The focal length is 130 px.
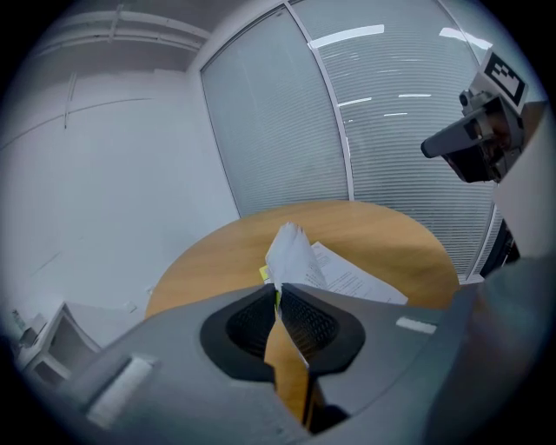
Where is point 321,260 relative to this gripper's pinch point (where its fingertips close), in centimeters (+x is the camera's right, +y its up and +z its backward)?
(9.8, -4.4, -19.0)

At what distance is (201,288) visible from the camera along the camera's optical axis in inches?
12.27

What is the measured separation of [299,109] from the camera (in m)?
0.71

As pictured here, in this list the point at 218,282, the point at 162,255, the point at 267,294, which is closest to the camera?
the point at 267,294

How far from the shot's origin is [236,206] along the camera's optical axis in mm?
1406

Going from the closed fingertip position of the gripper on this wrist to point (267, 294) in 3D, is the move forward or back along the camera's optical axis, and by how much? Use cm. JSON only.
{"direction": "back", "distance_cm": 2.2}

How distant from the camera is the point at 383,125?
0.52 metres

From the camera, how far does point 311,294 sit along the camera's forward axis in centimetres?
7.8

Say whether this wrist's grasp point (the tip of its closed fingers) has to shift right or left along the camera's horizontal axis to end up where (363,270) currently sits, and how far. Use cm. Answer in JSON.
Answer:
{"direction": "right", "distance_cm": 17.7}

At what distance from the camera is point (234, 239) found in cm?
58.2

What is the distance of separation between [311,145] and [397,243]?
761 mm

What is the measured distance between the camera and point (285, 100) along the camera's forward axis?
2.364ft

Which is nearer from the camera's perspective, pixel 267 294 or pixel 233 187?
pixel 267 294

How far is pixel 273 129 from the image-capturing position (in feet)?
2.82

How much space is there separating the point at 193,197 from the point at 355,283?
149.0cm

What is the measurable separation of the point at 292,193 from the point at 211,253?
727 millimetres

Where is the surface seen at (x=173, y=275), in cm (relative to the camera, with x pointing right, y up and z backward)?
(-39.3, -20.7, -39.4)

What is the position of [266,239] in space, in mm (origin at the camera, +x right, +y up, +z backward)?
(-45, -75, -503)

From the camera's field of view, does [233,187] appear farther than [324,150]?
Yes

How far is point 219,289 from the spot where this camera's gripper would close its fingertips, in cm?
27.6

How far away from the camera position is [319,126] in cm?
70.8

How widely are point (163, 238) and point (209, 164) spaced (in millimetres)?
895

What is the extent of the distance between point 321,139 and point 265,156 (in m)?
0.45

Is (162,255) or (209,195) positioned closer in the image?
(162,255)

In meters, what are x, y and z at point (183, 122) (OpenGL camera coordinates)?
(-1.044, 1.080, -1.063)

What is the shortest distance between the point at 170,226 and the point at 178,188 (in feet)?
1.27

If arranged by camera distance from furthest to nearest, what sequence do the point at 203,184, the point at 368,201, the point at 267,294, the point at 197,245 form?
1. the point at 203,184
2. the point at 368,201
3. the point at 197,245
4. the point at 267,294
